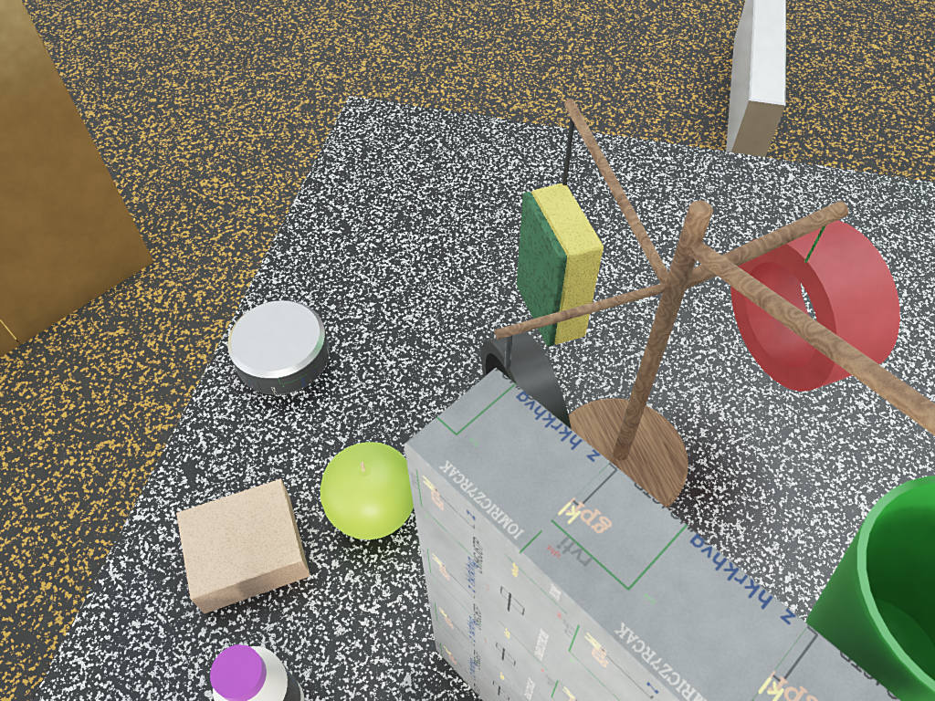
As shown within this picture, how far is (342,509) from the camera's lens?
56.1 cm

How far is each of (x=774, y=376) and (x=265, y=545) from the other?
0.392 m

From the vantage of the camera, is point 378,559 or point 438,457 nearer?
point 438,457

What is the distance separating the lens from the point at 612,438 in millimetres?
640

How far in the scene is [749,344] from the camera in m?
0.581

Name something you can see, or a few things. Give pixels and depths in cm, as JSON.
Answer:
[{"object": "sponge", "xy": [557, 260], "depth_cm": 54.5}, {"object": "box", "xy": [241, 546], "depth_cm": 56.7}]

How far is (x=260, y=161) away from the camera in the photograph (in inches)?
81.35

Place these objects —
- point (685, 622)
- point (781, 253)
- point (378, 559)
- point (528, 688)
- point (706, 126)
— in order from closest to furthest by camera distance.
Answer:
point (685, 622) → point (528, 688) → point (781, 253) → point (378, 559) → point (706, 126)

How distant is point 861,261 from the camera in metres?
0.490

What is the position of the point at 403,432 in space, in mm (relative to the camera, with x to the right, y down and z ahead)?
(-55, 70, 661)

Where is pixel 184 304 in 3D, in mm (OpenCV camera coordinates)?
(-652, -106, 1784)

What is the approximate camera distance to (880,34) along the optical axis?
2.378m

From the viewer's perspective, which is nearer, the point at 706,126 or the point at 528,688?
the point at 528,688

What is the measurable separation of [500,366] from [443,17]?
2201 mm

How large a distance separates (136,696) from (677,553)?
1.442 ft

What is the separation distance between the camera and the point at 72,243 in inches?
65.49

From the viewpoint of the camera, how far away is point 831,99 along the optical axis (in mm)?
2196

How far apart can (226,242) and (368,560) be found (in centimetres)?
146.2
